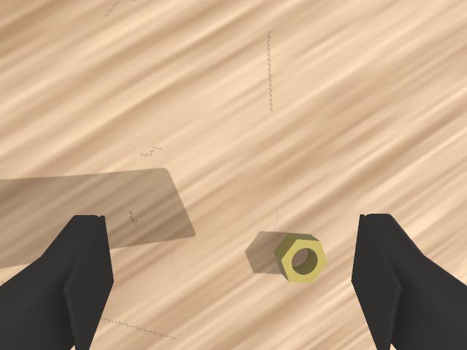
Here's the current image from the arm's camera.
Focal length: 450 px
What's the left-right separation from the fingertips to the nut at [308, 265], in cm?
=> Right: 2.8 centimetres.
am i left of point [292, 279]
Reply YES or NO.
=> YES.
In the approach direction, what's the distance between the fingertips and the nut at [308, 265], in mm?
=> Approximately 28 millimetres.
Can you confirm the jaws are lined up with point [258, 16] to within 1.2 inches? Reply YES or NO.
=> NO.
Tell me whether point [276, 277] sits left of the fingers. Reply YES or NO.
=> NO.
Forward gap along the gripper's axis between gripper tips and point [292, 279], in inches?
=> Approximately 0.8 inches.
